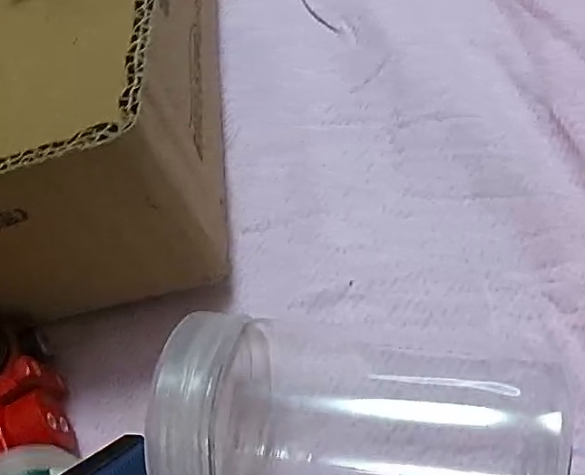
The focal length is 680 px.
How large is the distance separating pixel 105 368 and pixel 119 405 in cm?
1.3

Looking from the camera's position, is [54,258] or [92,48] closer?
[54,258]

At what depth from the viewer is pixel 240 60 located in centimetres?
25.5

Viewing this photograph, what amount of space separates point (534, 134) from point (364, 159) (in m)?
0.06

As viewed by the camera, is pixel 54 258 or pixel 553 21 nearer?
pixel 54 258

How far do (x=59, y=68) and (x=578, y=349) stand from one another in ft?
0.71

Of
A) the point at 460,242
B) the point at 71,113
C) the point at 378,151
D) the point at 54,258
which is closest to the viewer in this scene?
the point at 54,258

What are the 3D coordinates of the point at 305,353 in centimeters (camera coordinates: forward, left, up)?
(18.2, -0.3, -3.1)

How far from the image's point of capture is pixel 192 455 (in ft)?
0.41

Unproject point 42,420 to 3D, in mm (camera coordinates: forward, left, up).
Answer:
(174, 71, -49)

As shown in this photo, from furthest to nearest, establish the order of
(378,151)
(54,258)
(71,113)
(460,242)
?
(71,113) → (378,151) → (460,242) → (54,258)

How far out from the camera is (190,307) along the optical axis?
0.21m

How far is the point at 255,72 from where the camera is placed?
0.820 ft

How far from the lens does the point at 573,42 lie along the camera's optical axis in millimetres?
224

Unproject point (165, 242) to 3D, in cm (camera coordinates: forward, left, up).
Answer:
(17.7, 3.4, -0.1)

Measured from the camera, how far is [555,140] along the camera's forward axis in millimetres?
206

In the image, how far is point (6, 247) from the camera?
16.5 centimetres

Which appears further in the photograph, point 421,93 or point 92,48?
point 92,48

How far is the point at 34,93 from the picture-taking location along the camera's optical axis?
9.96 inches

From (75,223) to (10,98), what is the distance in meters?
0.12

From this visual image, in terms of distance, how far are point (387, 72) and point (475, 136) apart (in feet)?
0.14

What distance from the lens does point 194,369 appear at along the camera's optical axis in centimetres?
13.2

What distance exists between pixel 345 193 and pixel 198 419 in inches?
4.18
